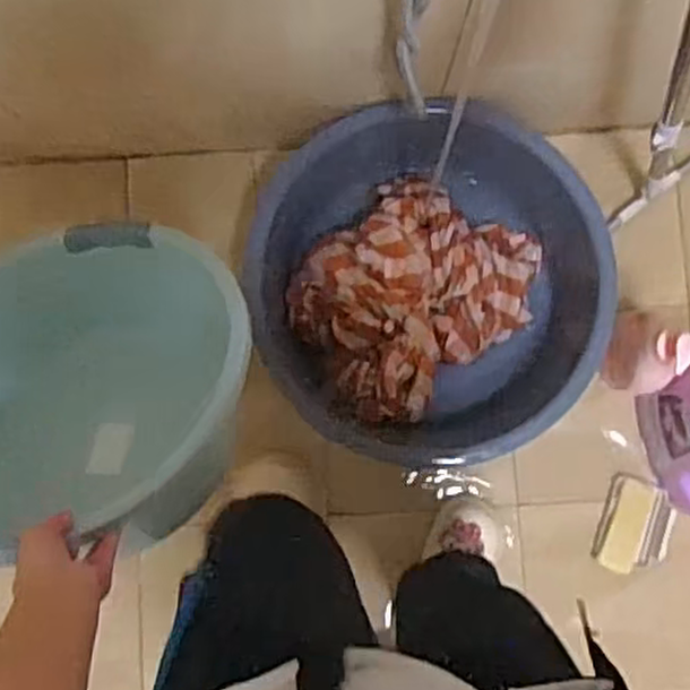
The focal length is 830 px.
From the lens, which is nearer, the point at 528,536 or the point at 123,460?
the point at 123,460

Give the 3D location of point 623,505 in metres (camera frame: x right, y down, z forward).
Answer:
(0.420, 0.240, 1.270)

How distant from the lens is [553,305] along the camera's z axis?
128.6 centimetres

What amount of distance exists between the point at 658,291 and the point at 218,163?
736 mm

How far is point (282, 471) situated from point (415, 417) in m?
0.207

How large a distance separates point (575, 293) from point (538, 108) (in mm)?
306

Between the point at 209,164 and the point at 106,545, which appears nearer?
the point at 106,545

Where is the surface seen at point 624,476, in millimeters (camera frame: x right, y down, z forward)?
(424, 199, 1273)

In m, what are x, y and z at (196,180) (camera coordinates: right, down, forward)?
(-0.240, -0.266, 1.327)

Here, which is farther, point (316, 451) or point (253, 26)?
point (316, 451)

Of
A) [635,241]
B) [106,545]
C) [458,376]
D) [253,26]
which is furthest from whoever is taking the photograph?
[635,241]

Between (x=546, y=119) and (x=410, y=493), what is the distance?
2.044 ft

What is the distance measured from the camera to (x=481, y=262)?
1211 millimetres

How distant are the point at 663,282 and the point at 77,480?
3.121 ft

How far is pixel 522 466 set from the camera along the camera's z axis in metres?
1.294

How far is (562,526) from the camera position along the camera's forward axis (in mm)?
1280

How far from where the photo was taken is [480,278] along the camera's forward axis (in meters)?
1.192

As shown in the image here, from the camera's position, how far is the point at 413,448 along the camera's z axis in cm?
122.9

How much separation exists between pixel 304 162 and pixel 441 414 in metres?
0.416

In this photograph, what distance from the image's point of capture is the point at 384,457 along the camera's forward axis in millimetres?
1224

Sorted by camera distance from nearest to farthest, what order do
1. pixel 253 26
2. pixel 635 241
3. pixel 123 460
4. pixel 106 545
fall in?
pixel 106 545 → pixel 123 460 → pixel 253 26 → pixel 635 241

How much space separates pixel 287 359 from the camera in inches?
47.69

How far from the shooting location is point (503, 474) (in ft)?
4.257
